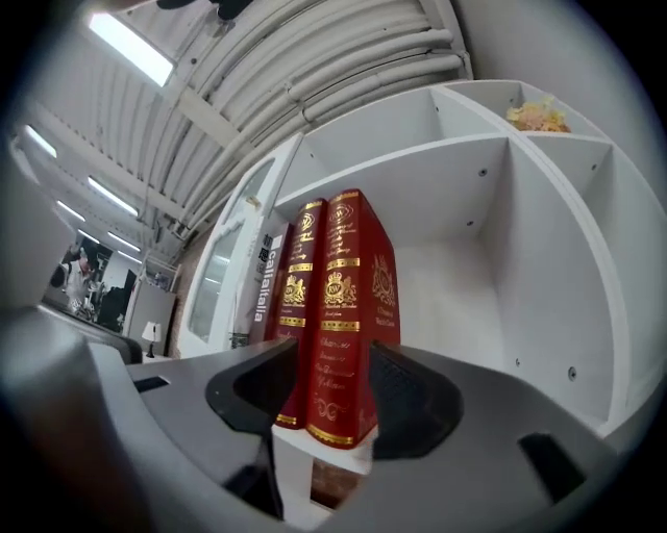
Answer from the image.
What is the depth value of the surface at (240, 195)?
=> 45.3 cm.
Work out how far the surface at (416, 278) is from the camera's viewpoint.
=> 31.6 cm.
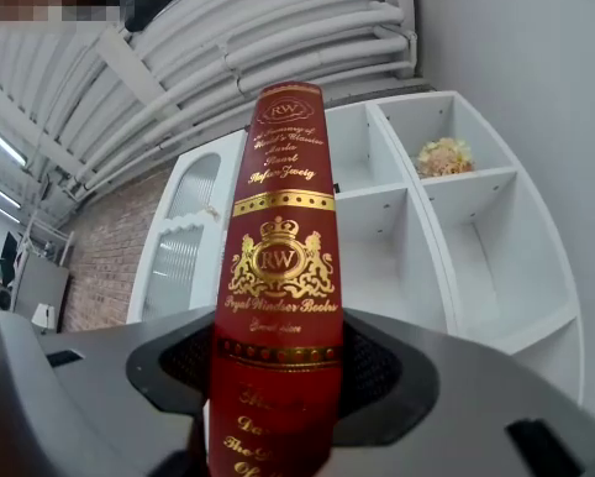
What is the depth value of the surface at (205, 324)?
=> 7.9 cm.
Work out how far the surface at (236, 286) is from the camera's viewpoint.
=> 8.2 cm.
